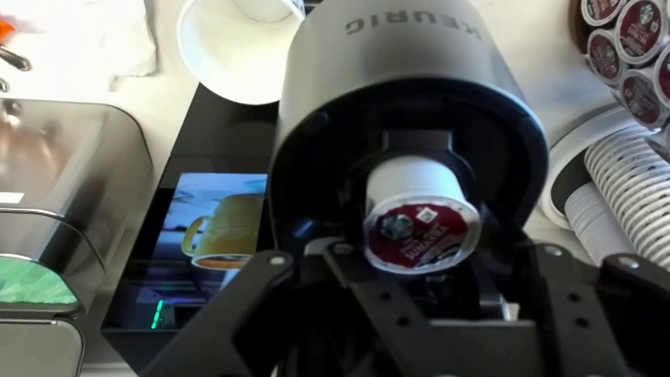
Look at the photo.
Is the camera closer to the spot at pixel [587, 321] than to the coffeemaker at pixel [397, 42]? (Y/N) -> Y
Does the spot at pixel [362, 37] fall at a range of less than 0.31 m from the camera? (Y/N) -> Y
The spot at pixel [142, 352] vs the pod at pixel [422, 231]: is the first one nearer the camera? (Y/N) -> N
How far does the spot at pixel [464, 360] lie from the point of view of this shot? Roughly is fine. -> 8 cm
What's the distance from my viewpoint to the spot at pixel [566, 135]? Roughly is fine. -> 53 cm
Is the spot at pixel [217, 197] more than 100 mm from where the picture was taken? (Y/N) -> Y
